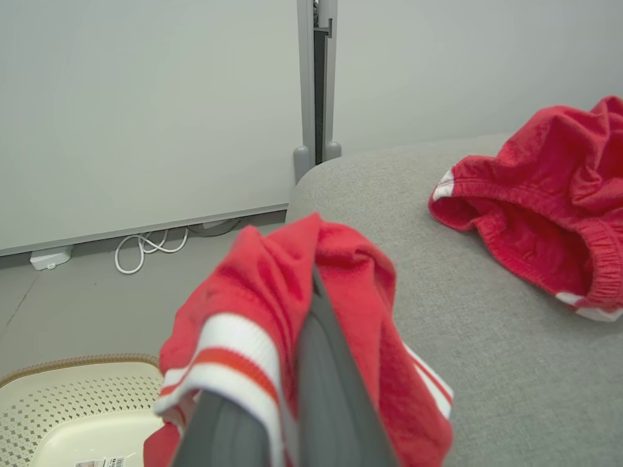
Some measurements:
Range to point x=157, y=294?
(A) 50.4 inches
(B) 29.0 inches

B

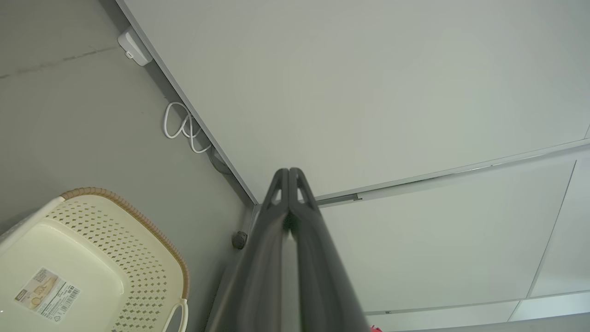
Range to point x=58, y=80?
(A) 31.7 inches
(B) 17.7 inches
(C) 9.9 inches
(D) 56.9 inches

B

